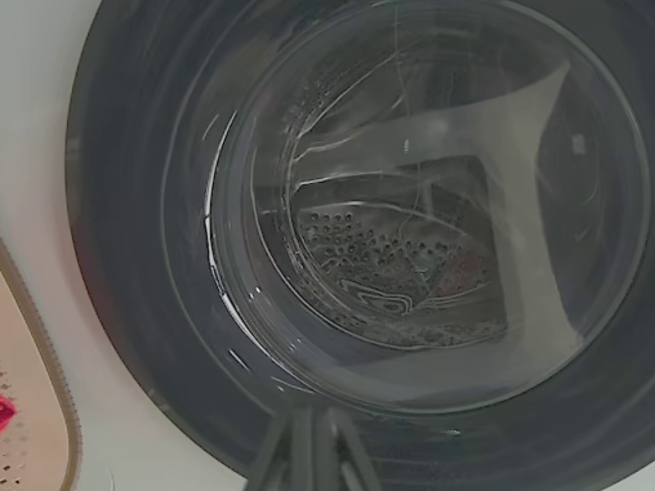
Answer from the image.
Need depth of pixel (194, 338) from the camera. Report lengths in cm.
43.5cm
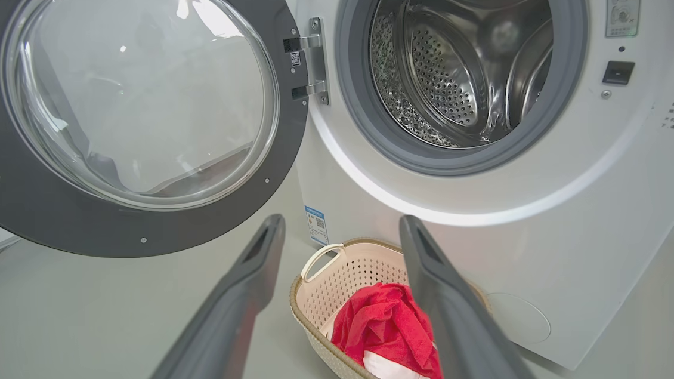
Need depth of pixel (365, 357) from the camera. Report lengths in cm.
38.4cm
